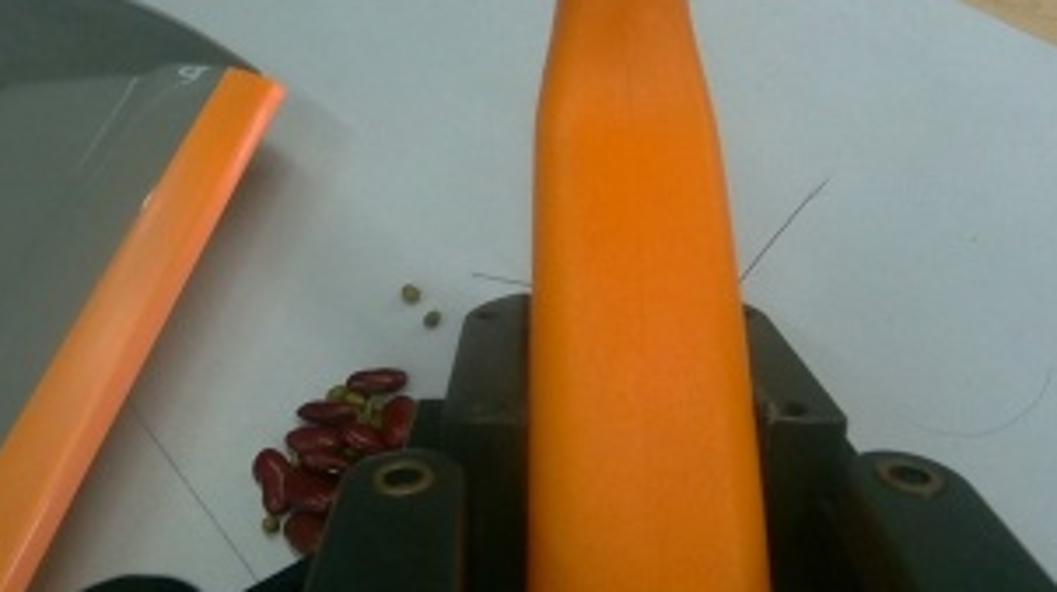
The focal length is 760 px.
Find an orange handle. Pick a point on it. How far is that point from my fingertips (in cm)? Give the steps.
Where the fingertips would meet: at (601, 359), depth ≈ 11.2 cm
Orange handle: at (649, 562), depth ≈ 6.9 cm
Ahead = object depth − fingertip depth = 6.9 − 11.2 = -4.3 cm
Right of the fingertips ≈ 0.1 cm
Down from the fingertips ≈ 1.6 cm
Total distance = √(ahead² + right² + down²) = √((-4.3)² + 0.1² + 1.6²) = 4.6 cm
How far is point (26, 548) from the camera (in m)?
0.154
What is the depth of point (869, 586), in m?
0.064
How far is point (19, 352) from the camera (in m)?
0.197
